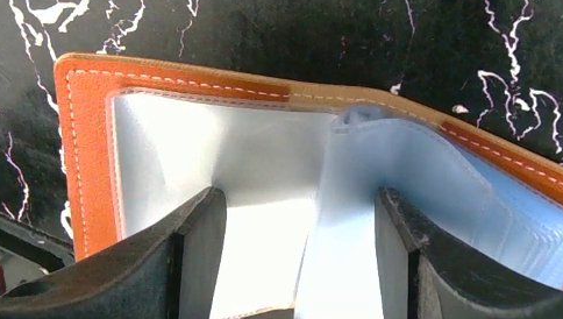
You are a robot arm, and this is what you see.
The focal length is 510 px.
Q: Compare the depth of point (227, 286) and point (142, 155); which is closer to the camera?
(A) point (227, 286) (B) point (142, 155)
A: (B)
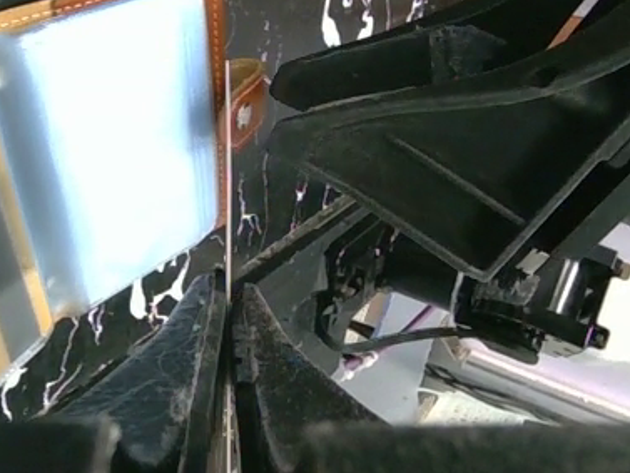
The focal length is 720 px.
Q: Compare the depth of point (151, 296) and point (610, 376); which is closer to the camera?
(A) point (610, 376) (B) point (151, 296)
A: (B)
